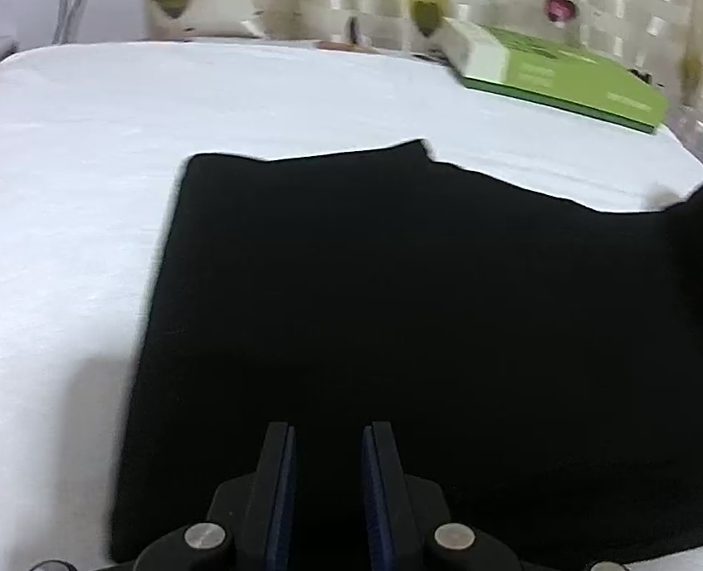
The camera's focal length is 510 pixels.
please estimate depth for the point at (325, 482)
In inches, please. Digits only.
5.5
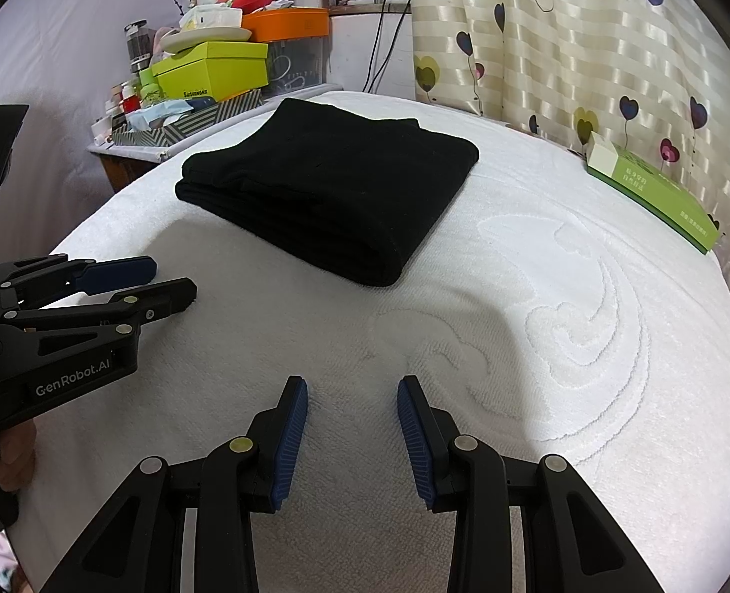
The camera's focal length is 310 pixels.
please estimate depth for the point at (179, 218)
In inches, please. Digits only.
8.3
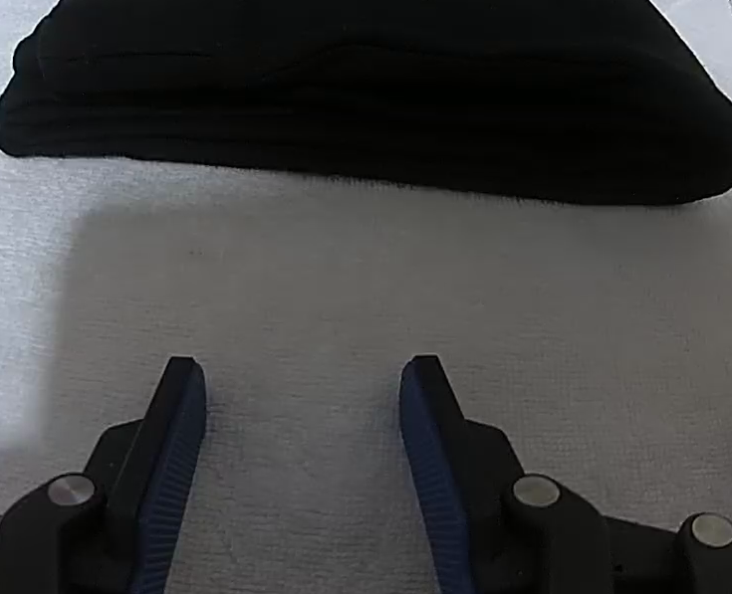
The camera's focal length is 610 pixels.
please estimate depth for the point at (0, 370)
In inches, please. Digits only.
4.8
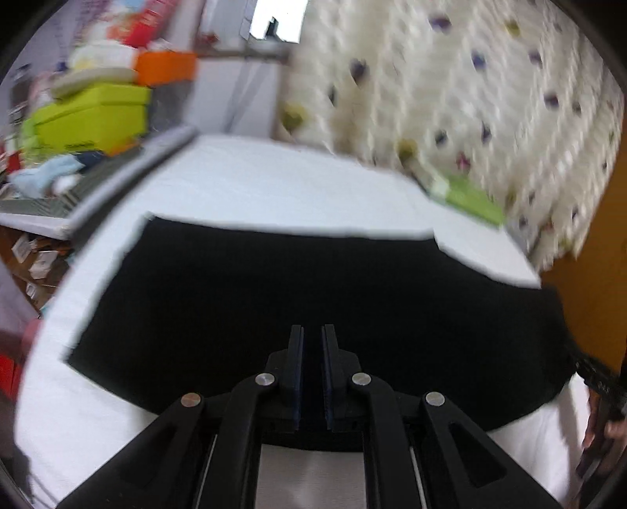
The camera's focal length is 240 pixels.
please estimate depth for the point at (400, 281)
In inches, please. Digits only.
8.4
